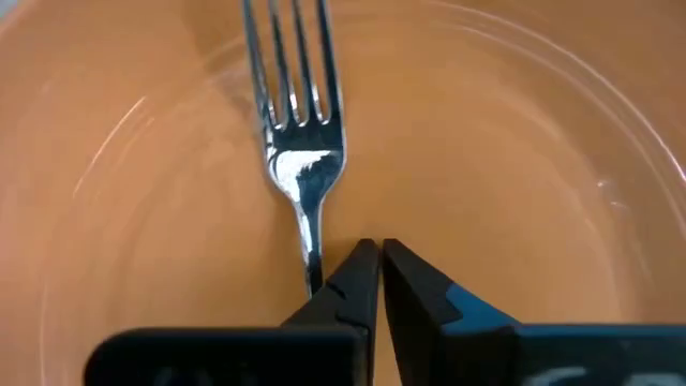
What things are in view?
A fork, a clear round dish, gripper fingers

Who is nearer to the camera, the spot at [363, 317] or the spot at [315, 218]?
spot at [363, 317]

The fork seen at [295, 139] and the spot at [363, 317]: distance? Give it in inches.
2.0

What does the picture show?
A shiny metal fork lies in a clear round dish on an orange-brown surface, with dark gripper fingers at the bottom of the view.

i need the depth for the spot at [537, 87]
Give it in inches.
3.8

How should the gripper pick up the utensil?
Pinch it across its narrow handle

